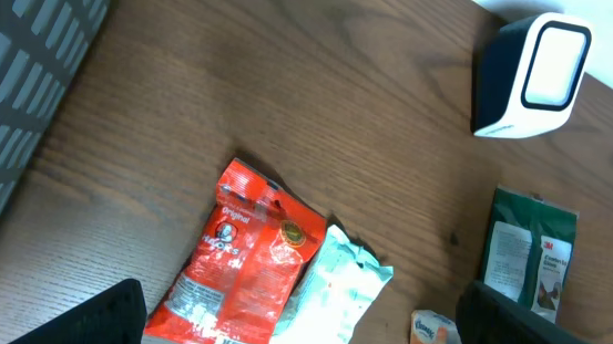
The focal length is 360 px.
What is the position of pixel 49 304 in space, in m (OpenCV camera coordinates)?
(-0.209, 0.108, 0.284)

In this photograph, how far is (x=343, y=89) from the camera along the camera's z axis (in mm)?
373

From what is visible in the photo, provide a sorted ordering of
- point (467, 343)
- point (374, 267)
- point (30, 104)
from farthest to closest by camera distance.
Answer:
point (374, 267), point (30, 104), point (467, 343)

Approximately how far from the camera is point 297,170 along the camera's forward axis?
14.00 inches

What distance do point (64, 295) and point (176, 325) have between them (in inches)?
3.75

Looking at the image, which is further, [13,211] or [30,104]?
[13,211]

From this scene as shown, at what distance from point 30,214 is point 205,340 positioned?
0.17 m

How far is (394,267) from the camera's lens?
0.39 m

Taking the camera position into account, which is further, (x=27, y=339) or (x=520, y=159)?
(x=520, y=159)

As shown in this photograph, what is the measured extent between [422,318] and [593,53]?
39.5 cm

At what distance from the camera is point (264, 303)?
12.19 inches

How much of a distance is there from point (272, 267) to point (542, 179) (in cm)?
37.1

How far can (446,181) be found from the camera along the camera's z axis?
1.359 ft

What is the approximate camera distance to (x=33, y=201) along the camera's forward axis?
0.924 ft

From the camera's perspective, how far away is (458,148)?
1.378ft

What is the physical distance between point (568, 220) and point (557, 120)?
161 mm

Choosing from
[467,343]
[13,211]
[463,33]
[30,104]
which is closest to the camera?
[467,343]

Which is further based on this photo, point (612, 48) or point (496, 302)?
point (612, 48)

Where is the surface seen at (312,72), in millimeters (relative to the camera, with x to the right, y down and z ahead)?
(5, -100, 362)

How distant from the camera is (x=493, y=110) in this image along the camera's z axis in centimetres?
38.7

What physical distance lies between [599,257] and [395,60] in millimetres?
399

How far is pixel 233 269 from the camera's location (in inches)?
11.87

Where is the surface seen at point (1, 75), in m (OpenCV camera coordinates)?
(-0.134, -0.042, 0.153)
